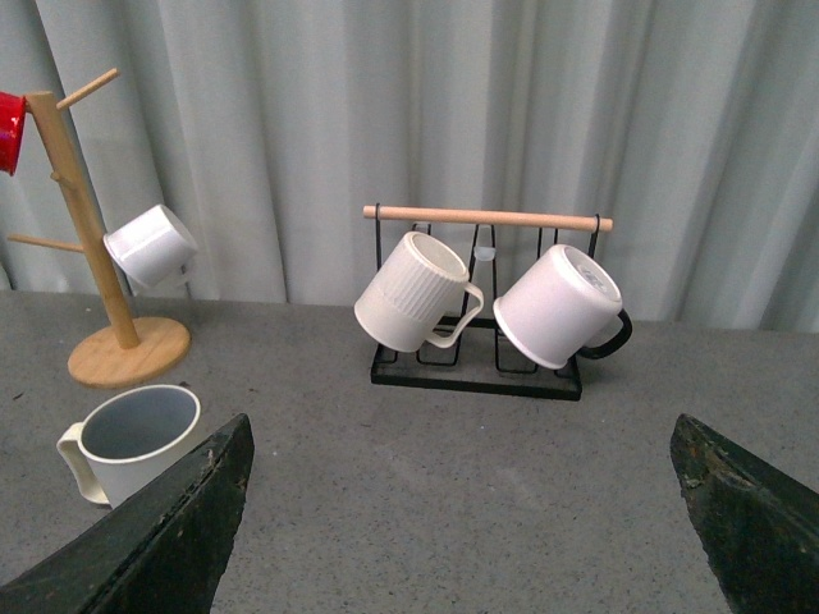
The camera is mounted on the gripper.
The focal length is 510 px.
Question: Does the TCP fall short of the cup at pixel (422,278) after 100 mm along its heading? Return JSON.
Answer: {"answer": true}

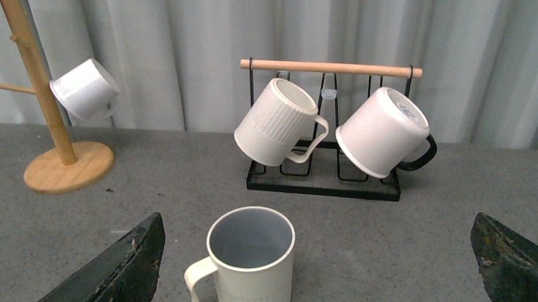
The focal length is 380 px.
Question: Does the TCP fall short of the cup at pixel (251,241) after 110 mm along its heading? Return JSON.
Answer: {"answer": true}

